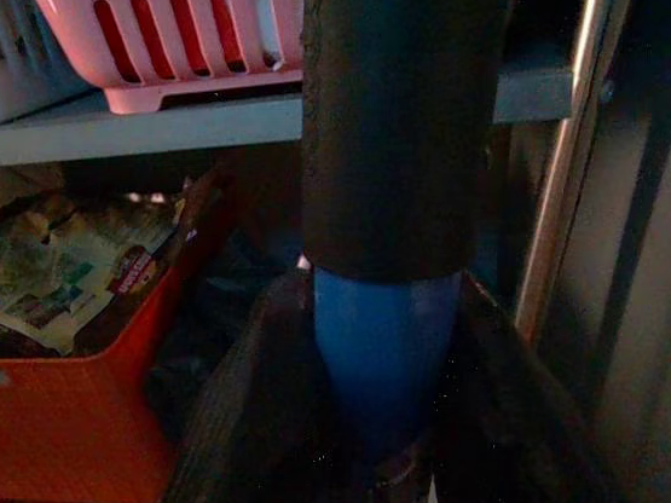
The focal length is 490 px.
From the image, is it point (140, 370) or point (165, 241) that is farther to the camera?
point (165, 241)

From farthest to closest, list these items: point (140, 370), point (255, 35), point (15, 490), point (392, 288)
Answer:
point (15, 490), point (140, 370), point (255, 35), point (392, 288)

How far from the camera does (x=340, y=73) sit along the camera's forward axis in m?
0.057

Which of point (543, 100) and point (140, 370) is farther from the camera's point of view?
point (140, 370)

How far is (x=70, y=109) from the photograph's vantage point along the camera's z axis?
31.7 cm

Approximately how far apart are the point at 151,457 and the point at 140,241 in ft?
0.680

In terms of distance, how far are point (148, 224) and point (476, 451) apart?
1.657 feet

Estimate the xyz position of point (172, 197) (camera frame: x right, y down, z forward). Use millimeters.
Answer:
(-186, -61, 552)

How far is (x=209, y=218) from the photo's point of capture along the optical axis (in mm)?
502

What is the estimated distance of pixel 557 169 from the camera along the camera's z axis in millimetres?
264

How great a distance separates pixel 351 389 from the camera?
0.067 meters

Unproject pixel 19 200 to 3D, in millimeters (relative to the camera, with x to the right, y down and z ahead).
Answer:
(-396, -64, 602)

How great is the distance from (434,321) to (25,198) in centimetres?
67.6

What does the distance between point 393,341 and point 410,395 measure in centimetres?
1.0

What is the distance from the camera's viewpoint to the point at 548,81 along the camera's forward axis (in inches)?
9.33

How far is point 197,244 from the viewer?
0.471m

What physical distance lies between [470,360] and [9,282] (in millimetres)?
517

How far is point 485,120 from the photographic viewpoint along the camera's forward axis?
6.1cm

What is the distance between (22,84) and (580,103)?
1.080 ft

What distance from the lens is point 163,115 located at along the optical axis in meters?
0.274

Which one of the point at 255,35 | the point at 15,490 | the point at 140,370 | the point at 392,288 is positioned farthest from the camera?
the point at 15,490

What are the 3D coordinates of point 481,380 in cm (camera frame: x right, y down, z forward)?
(1.9, 1.6, 6.3)
